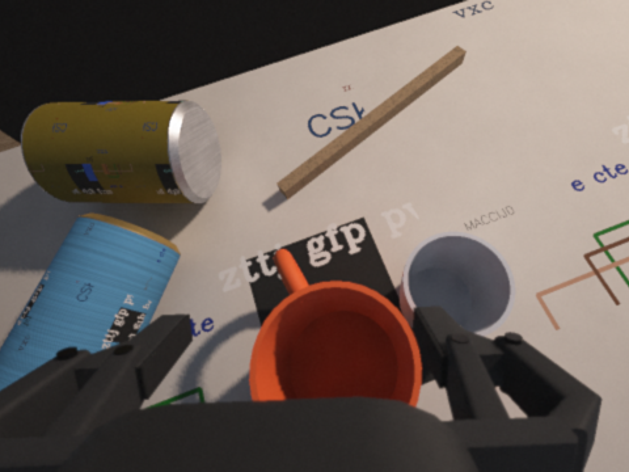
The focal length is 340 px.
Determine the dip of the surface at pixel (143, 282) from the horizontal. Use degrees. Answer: Approximately 71°
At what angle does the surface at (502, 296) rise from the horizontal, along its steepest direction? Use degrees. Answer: Approximately 88°
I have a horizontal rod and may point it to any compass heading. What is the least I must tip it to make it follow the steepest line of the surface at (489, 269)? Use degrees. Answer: Approximately 87°
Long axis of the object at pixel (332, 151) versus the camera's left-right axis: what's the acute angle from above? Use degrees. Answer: Approximately 40°
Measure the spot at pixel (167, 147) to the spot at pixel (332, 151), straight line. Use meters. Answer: Approximately 0.120 m
